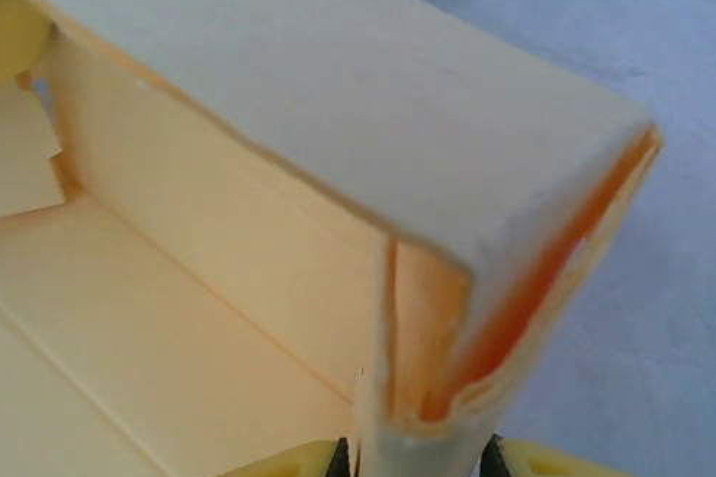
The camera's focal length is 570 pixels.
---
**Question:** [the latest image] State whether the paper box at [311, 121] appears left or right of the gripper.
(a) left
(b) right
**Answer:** a

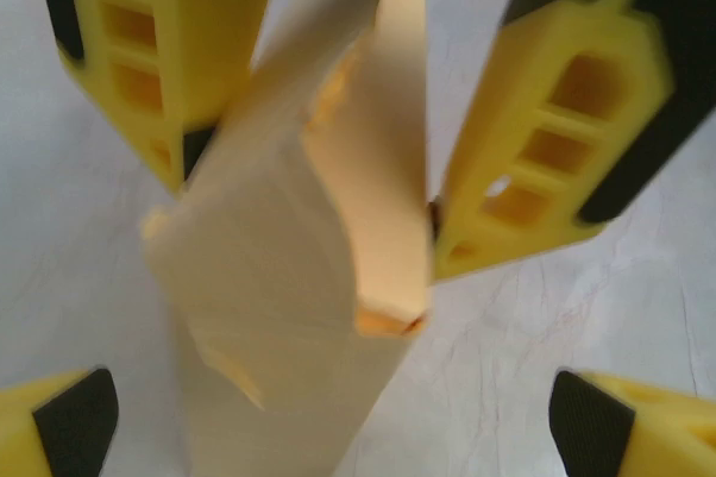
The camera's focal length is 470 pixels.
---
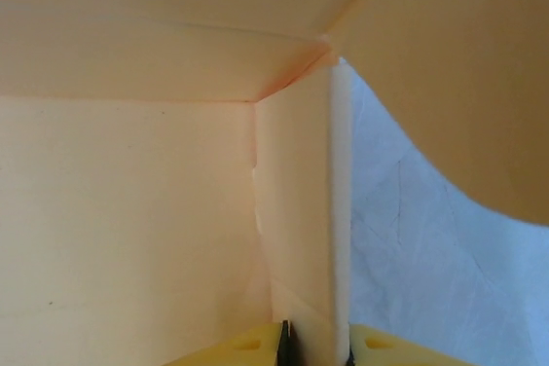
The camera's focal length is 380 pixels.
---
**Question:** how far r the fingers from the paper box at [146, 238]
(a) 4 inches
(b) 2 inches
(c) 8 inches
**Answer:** b

